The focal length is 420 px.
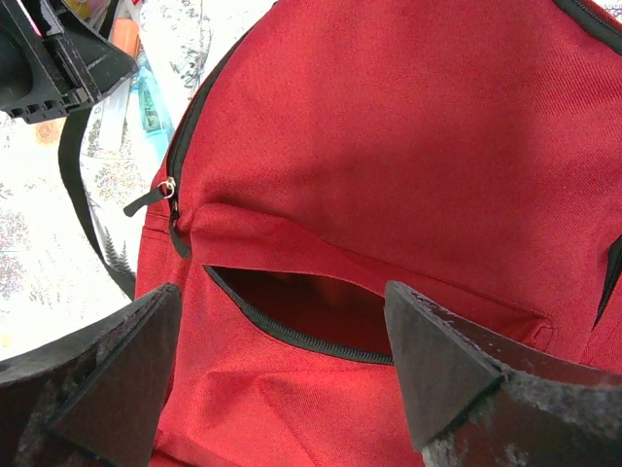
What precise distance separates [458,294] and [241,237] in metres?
0.134

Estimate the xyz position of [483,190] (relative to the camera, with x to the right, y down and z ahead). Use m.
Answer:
(0.100, -0.025, 0.251)

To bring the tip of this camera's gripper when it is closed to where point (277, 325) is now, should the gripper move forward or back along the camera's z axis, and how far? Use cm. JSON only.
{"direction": "forward", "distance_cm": 7.7}

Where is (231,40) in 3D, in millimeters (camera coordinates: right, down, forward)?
(-68, -165, 357)

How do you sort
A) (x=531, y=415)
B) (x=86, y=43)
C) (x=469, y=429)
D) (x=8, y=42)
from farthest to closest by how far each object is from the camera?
1. (x=86, y=43)
2. (x=8, y=42)
3. (x=469, y=429)
4. (x=531, y=415)

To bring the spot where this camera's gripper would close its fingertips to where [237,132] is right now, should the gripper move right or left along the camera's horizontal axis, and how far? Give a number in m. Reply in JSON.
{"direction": "left", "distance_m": 0.040}

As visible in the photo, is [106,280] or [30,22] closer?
[30,22]

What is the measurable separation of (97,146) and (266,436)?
0.316 metres

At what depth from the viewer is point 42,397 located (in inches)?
2.47

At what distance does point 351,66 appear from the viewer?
259 mm

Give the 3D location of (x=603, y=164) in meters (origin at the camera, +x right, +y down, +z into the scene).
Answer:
(0.156, -0.037, 0.234)

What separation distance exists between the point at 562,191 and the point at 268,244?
168mm

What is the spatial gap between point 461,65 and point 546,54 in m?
0.042

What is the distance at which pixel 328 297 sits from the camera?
26.5 cm

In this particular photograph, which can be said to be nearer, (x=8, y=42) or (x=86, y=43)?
(x=8, y=42)

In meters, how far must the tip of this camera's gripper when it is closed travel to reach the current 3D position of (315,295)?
0.119

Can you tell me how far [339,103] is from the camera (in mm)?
267

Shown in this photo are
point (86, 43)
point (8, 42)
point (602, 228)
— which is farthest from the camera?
point (86, 43)

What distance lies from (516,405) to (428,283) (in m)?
0.185

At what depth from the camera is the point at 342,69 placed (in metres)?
0.261

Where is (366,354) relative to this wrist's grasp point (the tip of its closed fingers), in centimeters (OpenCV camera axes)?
(4.0, 4.5, 7.7)

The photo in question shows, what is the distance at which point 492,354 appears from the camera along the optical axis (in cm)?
8.4

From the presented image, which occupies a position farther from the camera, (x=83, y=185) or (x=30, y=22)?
(x=83, y=185)

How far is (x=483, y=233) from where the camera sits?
249 millimetres

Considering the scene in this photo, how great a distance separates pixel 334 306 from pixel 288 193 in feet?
0.273

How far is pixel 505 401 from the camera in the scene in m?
0.069

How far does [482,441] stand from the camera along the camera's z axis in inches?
3.06
